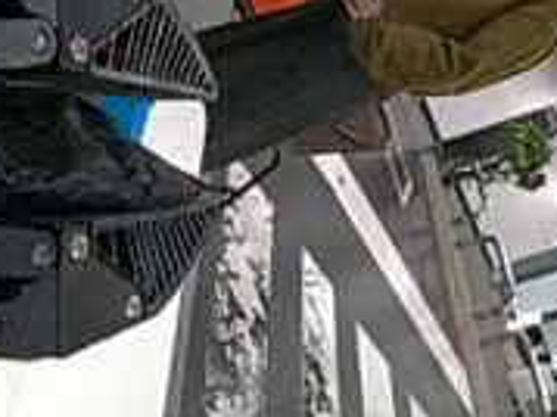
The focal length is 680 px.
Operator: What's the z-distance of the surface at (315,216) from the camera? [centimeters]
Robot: 398.5 centimeters
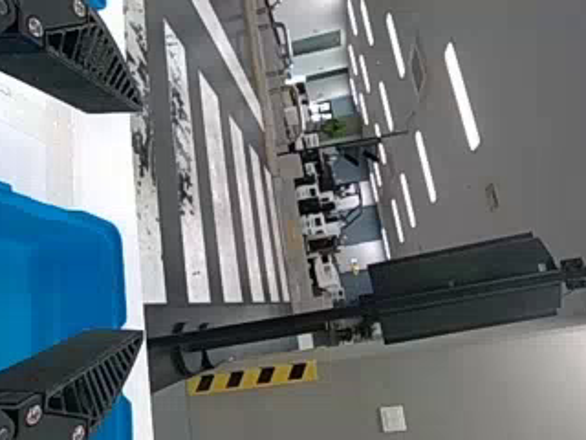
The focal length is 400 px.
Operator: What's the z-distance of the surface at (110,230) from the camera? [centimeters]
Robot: 46.9 centimeters
